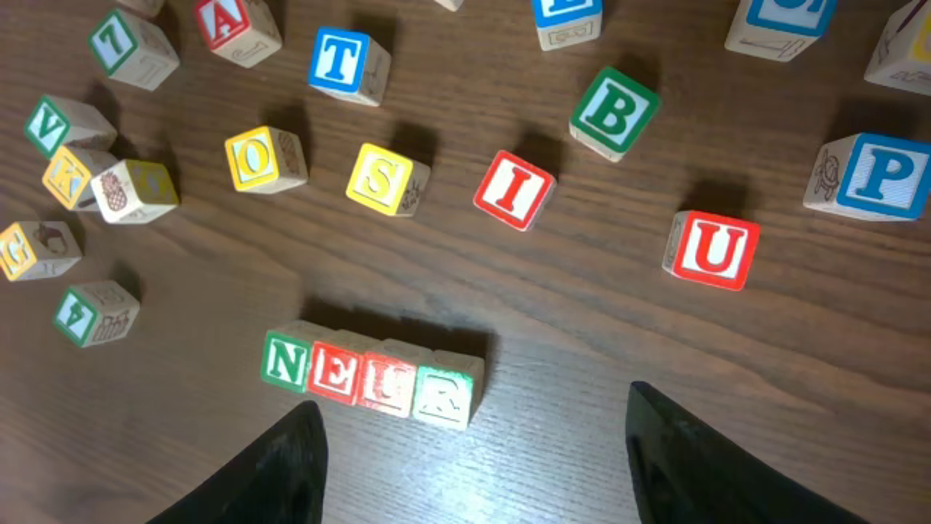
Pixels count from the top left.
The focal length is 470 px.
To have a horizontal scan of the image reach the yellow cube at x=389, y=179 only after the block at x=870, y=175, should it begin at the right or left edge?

Right

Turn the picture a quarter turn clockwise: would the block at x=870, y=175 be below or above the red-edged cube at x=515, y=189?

Below

